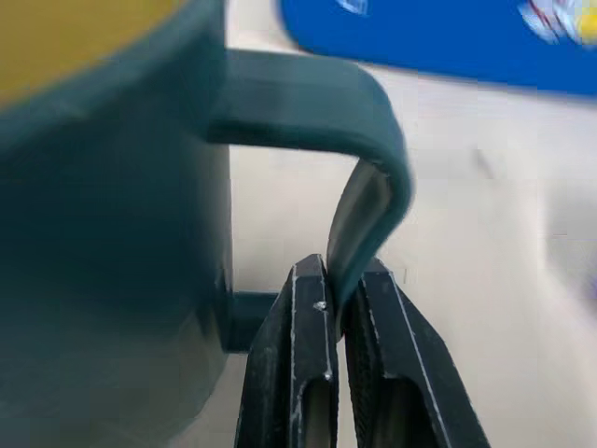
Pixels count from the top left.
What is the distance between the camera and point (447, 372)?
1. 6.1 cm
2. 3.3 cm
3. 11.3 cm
1.
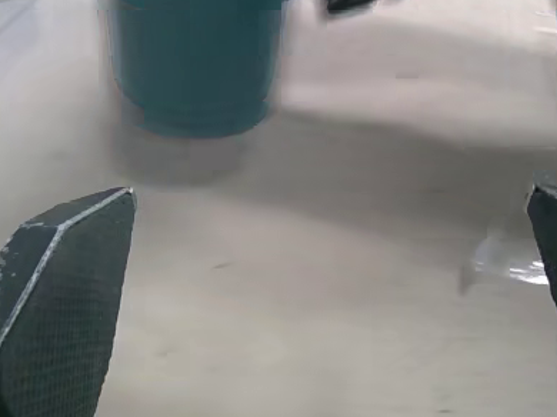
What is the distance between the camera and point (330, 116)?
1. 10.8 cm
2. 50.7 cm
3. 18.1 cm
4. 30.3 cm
4.
